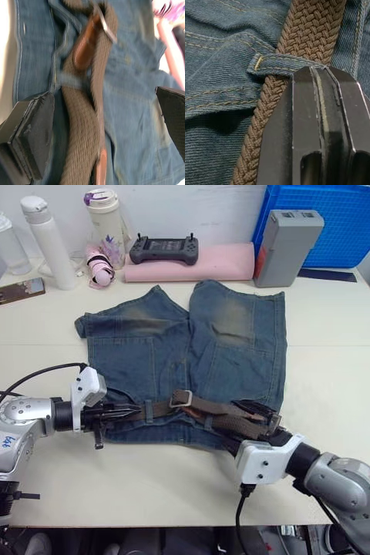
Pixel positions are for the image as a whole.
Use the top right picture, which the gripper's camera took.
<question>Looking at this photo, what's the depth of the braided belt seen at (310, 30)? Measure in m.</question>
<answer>0.11</answer>
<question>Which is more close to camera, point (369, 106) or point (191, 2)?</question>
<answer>point (369, 106)</answer>
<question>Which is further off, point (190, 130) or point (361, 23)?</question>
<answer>point (361, 23)</answer>
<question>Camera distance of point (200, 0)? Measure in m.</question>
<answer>0.13</answer>
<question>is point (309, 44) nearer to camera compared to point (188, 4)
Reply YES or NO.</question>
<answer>YES.</answer>
